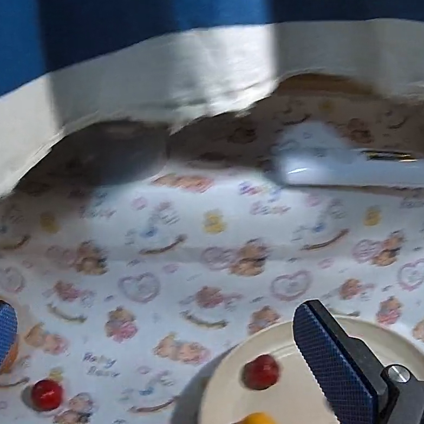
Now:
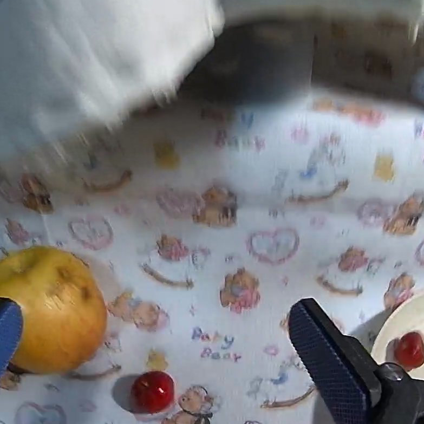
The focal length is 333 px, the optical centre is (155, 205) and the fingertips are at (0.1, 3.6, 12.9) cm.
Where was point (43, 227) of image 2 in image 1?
out of view
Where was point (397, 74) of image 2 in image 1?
[261, 136]
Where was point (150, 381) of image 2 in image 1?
[44, 387]
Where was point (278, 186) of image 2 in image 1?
[129, 242]
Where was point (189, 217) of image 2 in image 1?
[73, 267]
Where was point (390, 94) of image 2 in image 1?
[244, 157]
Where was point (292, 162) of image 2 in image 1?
[135, 225]
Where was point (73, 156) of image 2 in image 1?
out of view
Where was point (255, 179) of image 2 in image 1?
[111, 238]
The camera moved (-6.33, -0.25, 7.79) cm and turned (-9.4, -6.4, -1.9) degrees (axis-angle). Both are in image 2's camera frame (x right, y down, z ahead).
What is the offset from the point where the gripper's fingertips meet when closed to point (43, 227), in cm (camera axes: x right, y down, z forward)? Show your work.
In image 1: out of view, so can't triangulate
Depth by eye ~ 25.3 cm
Right of the camera ~ -8.9 cm
Down from the camera ~ 1.7 cm
Offset = (right, down, depth) - fingertips = (-8.9, 1.7, 25.3) - (0.1, 3.6, 12.9) = (-9.0, -1.9, 12.4) cm
Is that point where the fingertips would close? no
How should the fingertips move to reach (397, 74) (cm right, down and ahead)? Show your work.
In image 1: (261, 136)
Lens distortion: too large to triangulate
Depth by eye ~ 20.7 cm
Right of the camera ~ 20.1 cm
Down from the camera ~ -10.9 cm
Offset = (right, down, depth) - fingertips = (20.1, -10.9, 20.7) - (0.1, 3.6, 12.9) = (20.0, -14.5, 7.8) cm
Is that point where the fingertips would close? no
